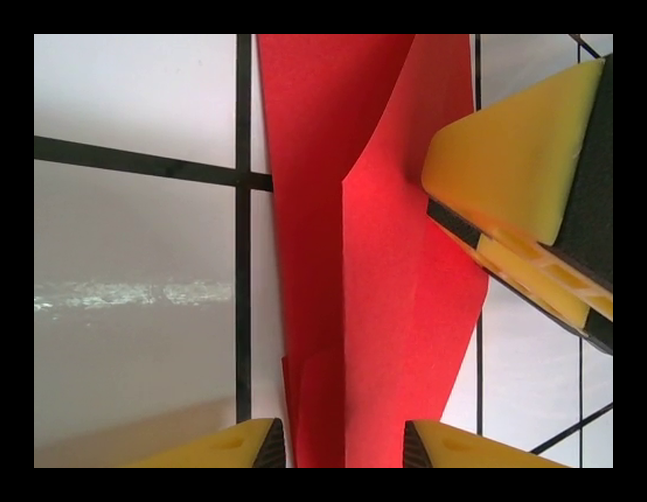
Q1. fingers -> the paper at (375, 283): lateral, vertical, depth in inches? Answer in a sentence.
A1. Move the gripper 0.3 in to the right, 0.7 in up and 1.4 in forward.

